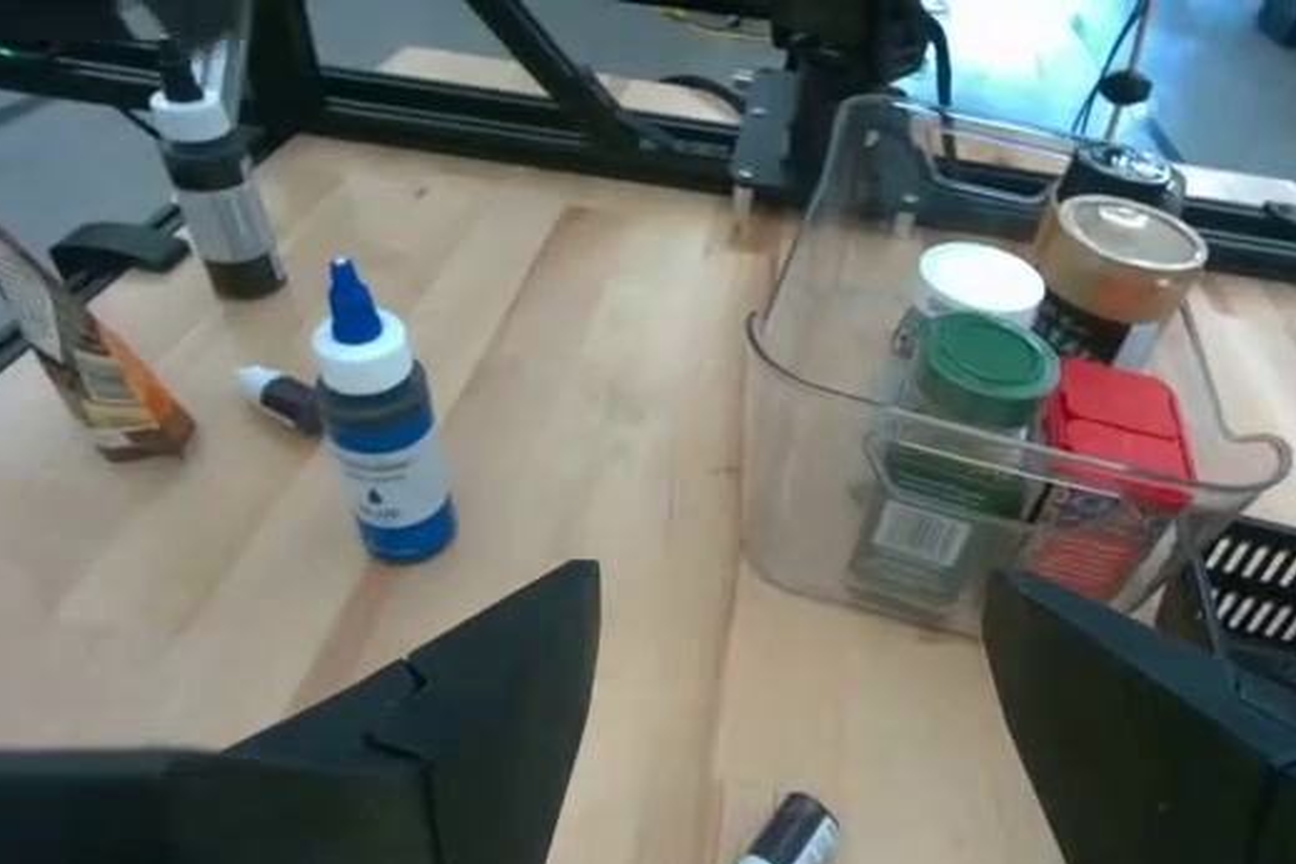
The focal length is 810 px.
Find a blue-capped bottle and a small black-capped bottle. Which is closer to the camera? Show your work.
Blue-capped bottle: pixel (375, 403), depth: about 25.3 cm
Small black-capped bottle: pixel (203, 146), depth: about 36.0 cm
Depths: 25.3 < 36.0
Closer to the camera: blue-capped bottle
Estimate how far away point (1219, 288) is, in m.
0.531
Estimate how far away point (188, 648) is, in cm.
27.2
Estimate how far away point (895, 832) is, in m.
0.253
